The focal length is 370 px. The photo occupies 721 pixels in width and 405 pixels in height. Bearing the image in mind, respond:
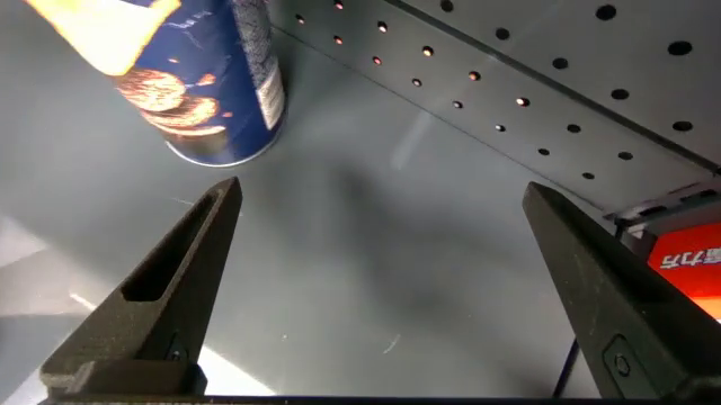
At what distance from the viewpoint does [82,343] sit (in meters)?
0.066

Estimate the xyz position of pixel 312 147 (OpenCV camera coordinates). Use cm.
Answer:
(-2.7, -3.0, 21.9)

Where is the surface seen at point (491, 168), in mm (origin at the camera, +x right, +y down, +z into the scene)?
(80, -18, 222)

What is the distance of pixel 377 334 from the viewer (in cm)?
19.1

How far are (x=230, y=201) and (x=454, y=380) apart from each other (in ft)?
0.482

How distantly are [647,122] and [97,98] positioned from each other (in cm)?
28.4

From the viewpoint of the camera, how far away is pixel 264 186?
8.27 inches

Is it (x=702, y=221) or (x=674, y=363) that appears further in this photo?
(x=702, y=221)

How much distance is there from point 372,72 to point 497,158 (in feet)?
0.298

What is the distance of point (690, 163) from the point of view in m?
0.158

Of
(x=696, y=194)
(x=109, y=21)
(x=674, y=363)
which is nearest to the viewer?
(x=674, y=363)

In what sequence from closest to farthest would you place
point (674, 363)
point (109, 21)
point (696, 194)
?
point (674, 363)
point (109, 21)
point (696, 194)

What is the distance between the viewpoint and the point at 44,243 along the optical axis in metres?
0.192

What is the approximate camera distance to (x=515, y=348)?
19.5cm

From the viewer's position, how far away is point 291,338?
187mm

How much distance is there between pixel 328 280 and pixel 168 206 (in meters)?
0.096

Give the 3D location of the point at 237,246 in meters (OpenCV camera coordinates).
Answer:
(-0.064, 0.026, 0.199)

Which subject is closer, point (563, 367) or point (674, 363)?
point (674, 363)

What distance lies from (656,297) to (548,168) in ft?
0.483

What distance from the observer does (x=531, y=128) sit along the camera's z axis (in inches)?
7.57

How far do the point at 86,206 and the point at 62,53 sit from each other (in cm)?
10.6

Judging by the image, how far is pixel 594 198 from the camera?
21.1 centimetres
